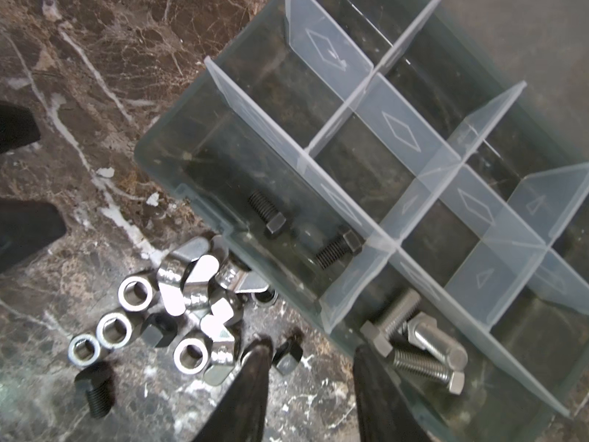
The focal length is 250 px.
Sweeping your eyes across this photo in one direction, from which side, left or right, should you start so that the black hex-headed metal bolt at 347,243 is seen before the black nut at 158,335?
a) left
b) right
b) right
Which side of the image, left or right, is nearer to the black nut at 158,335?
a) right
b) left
b) left
